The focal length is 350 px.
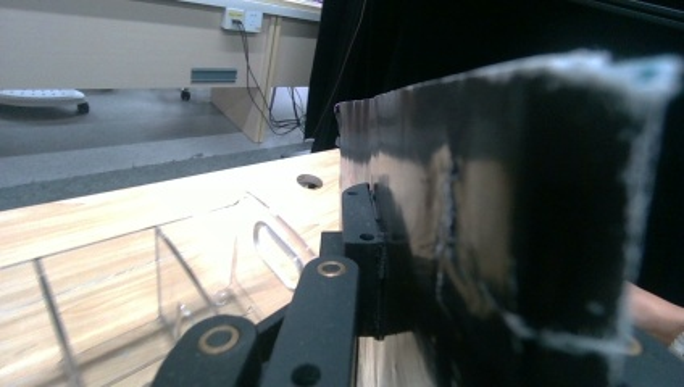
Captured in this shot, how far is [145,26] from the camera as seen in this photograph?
1316 millimetres

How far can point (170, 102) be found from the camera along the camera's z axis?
2074 millimetres

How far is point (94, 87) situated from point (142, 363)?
1385 mm

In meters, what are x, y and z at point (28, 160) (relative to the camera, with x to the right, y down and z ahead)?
(-1.239, -0.131, 1.368)

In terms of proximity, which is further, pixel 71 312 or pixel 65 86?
pixel 65 86

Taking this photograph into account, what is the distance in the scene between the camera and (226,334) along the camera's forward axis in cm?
5.9

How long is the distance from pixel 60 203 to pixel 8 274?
0.229m

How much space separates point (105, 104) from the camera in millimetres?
1862

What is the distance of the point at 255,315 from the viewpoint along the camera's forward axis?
15.32 inches

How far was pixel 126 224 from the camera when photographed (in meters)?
0.452

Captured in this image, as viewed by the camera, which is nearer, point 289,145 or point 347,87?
point 347,87

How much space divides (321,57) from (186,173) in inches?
32.03

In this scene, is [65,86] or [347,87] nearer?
[65,86]

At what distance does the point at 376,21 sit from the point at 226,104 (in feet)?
3.319

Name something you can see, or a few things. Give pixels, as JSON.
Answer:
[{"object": "pages", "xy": [486, 212]}]

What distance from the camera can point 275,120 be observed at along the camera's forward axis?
6.680 ft

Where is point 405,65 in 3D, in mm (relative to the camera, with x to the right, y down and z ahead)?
(301, -613, 1666)

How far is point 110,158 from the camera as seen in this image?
150.4 centimetres
